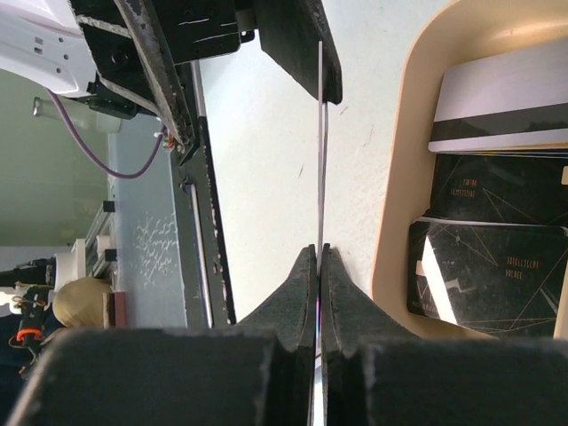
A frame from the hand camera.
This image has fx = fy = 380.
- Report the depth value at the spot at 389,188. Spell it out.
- Twenty-one centimetres
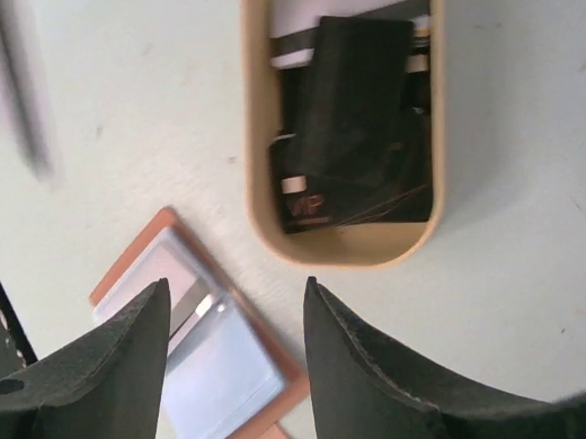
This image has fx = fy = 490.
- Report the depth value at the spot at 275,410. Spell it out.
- Thirty-one centimetres
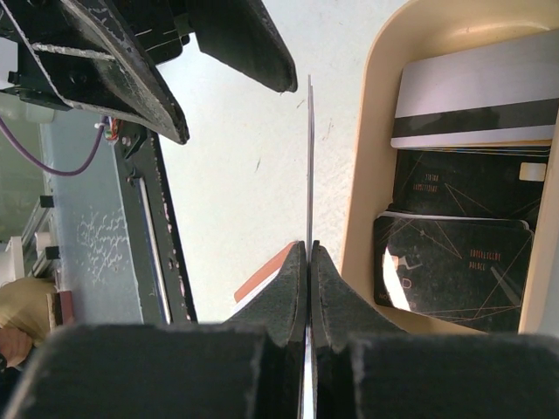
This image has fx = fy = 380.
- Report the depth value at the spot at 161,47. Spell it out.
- Eighteen centimetres
